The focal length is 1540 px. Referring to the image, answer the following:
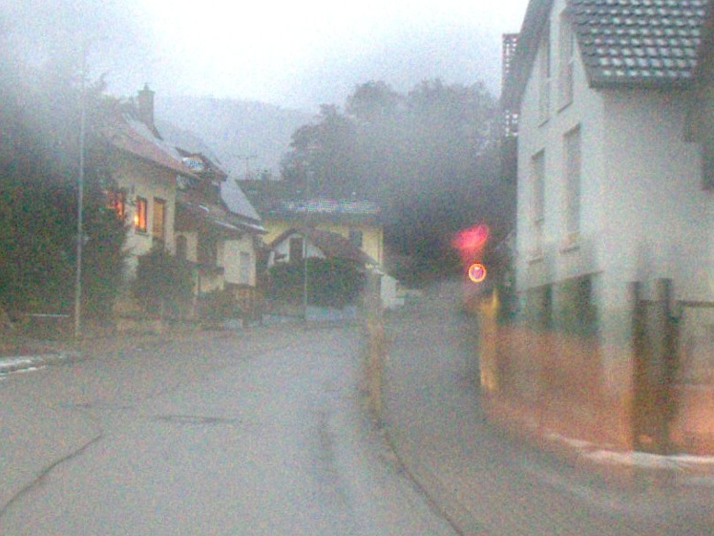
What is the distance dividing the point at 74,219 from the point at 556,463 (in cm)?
3192

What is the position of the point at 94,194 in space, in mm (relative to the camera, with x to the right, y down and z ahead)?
(-7805, -2083, 45259)

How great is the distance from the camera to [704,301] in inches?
1121

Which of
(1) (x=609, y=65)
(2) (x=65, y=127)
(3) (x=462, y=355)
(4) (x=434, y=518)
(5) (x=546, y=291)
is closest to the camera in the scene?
(4) (x=434, y=518)

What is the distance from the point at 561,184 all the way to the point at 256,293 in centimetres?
4316

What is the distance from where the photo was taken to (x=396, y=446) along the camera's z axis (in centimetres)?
1579

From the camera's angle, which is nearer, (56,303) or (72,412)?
(72,412)

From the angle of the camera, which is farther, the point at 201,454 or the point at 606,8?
the point at 606,8

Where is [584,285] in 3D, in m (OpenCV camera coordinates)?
(4.74, 0.35, 32.70)

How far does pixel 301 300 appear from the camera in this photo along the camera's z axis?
74602 mm

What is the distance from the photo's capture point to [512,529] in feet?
33.5

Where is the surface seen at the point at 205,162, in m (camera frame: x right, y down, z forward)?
(-6.78, -4.47, 68.69)

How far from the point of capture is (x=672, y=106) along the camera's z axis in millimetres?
28577

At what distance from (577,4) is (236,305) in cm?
3519

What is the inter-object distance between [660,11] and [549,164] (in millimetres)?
4879

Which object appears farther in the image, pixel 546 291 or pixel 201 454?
pixel 546 291

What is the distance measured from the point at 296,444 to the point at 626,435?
10.9 feet

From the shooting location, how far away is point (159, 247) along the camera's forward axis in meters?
56.0

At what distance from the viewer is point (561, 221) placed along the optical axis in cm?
3229

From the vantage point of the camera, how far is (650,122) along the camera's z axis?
28.6 meters

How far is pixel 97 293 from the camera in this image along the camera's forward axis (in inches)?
1734

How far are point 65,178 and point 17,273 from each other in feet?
29.1

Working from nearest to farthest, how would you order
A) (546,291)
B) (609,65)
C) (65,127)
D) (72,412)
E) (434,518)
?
(434,518) → (72,412) → (609,65) → (546,291) → (65,127)
